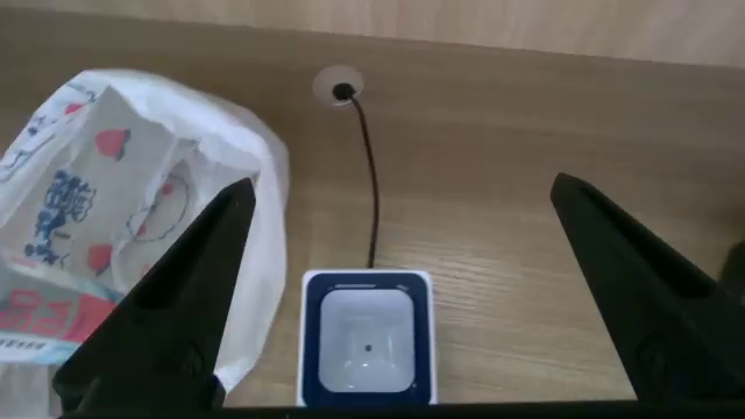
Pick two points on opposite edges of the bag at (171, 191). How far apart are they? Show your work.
Real size ~ 19.5 cm
Endpoints: (110, 289), (227, 103)
Size in the image = sqrt((227 - 110)**2 + (289 - 103)**2) = 220 px
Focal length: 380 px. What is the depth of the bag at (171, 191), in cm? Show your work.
Distance = focal length * real size / size in the image = 380 * 19.5 / 220 = 33.7 cm
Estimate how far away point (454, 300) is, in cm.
32.7
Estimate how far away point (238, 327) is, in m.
0.30
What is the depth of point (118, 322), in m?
0.07
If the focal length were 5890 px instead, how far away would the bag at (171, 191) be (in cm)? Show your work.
Distance = focal length * real size / size in the image = 5890 * 19.5 / 220 = 522.1 cm
